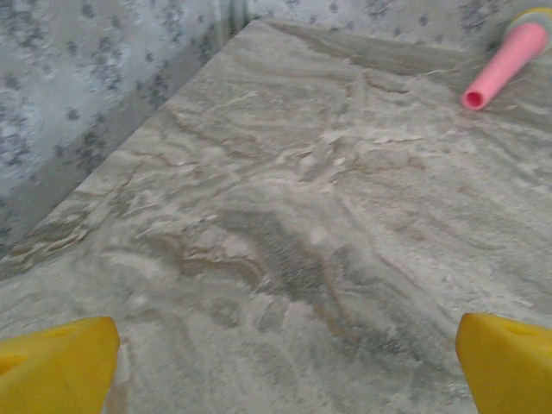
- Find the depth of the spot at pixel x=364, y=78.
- 35.7 cm
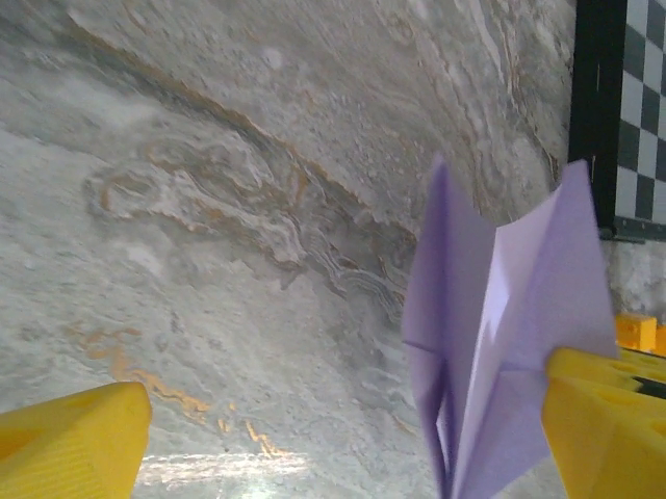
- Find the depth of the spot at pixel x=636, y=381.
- 16.6 cm
